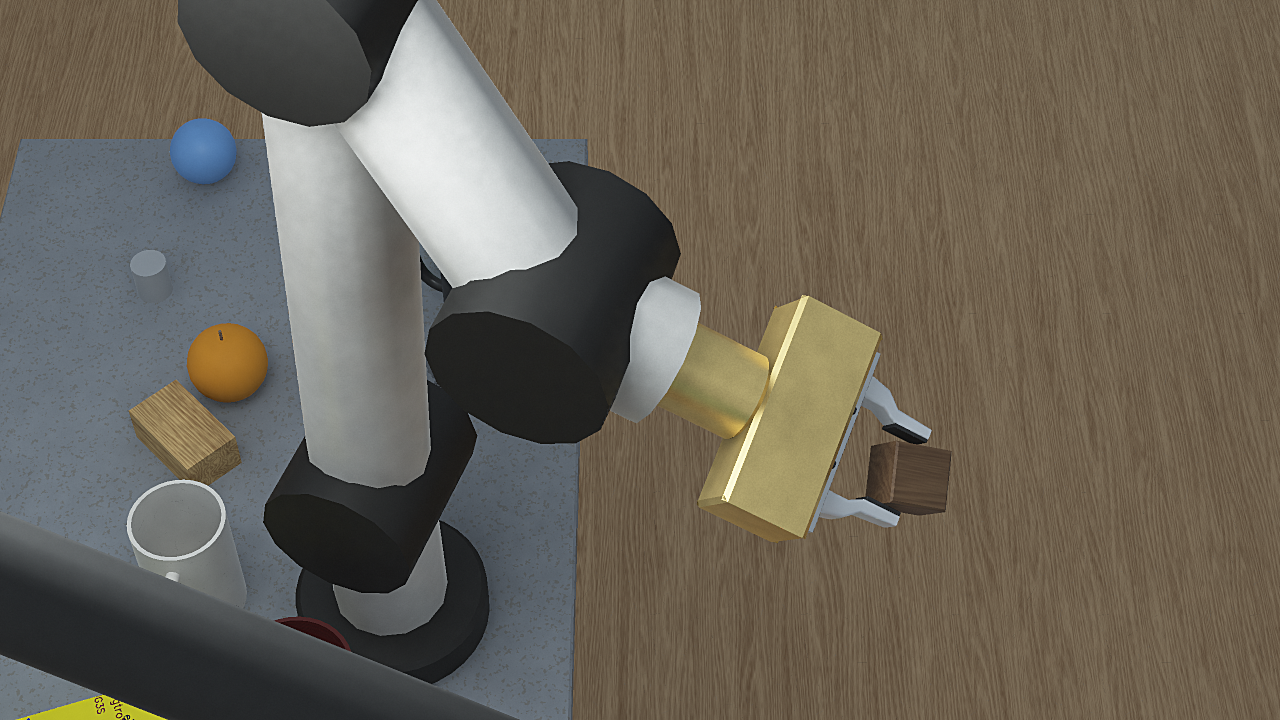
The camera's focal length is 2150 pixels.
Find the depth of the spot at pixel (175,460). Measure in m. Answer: 1.66 meters.
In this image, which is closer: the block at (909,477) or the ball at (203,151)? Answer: The block.
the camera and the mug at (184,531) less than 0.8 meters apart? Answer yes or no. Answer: No.
